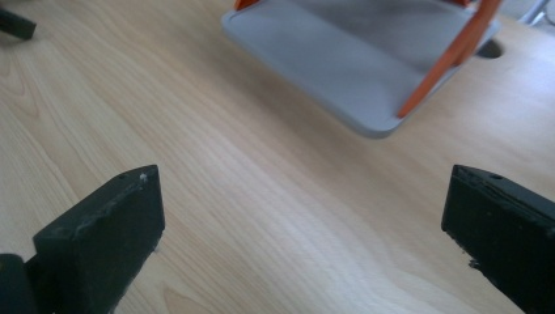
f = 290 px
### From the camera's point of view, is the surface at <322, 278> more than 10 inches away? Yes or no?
no

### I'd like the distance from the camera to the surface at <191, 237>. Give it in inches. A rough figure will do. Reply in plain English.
Roughly 8 inches from the viewpoint.

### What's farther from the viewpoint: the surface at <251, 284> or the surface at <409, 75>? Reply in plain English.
The surface at <409, 75>.

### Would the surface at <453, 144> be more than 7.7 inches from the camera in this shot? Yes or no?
yes

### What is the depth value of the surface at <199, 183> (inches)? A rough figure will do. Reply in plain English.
Roughly 9 inches.

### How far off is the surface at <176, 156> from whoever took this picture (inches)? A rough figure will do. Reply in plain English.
I'd estimate 10 inches.

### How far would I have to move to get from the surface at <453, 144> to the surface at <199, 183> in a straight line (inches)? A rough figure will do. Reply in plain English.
Somewhere around 9 inches.

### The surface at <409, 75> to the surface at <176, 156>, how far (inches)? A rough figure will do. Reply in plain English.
Straight line: 10 inches.

